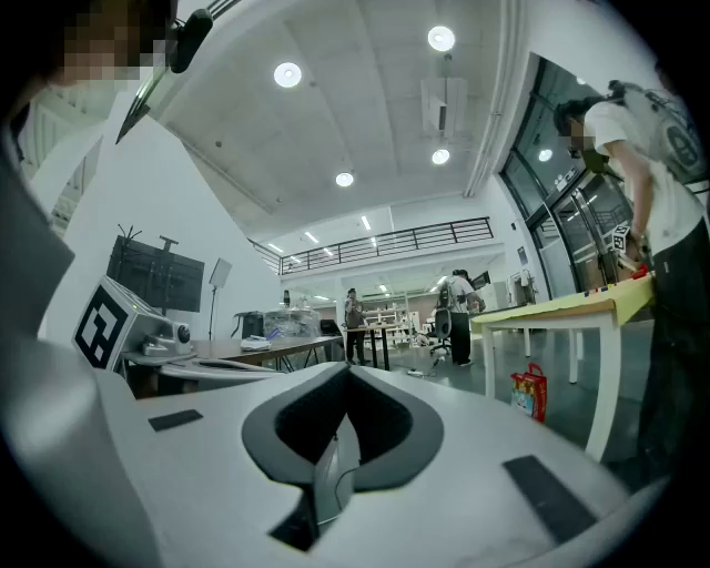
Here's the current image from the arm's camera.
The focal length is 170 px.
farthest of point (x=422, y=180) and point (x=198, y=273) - point (x=422, y=180)
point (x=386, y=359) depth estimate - 8.4 ft
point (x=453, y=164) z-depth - 14.6 ft
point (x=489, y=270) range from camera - 16.2 ft
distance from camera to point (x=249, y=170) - 14.1 ft
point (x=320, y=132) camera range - 11.9 ft
